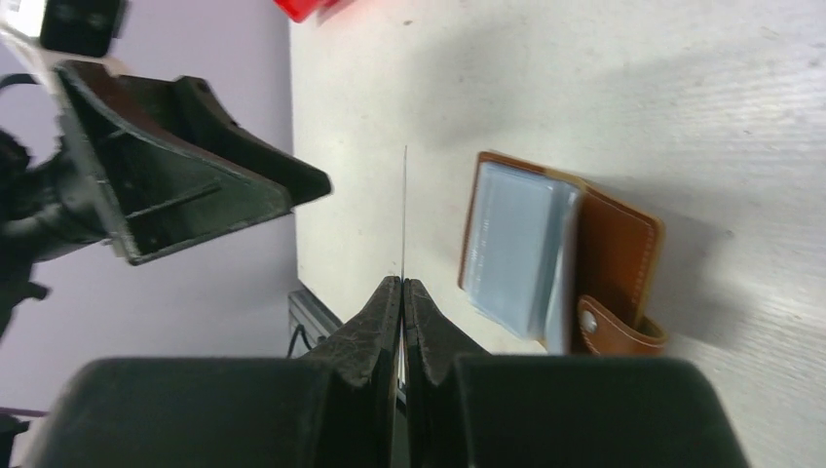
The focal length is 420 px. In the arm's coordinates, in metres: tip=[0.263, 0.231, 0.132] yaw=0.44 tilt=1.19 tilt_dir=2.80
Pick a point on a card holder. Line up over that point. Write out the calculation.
Card holder: pixel (566, 253)
Spot straight below the gripper: (613, 251)
Error right in the picture ≈ -0.025 m
Error up in the picture ≈ -0.005 m
Picture right, in the arm's axes = (cos(yaw), sin(yaw)) = (cos(0.44), sin(0.44)) = (0.905, 0.426)
Picture up, in the arm's axes = (-sin(yaw), cos(yaw)) = (-0.426, 0.905)
Move = error right × picture right + error up × picture up = -0.025 × (0.905, 0.426) + (-0.005) × (-0.426, 0.905) = (-0.020, -0.015) m
New position = tip + move = (0.263, 0.231) + (-0.020, -0.015) = (0.243, 0.216) m
Distance to move = √((-0.020)² + (-0.015)²) = 0.025 m
Already lined up (within 0.02 m)? 0.025 ≥ 0.02, so no
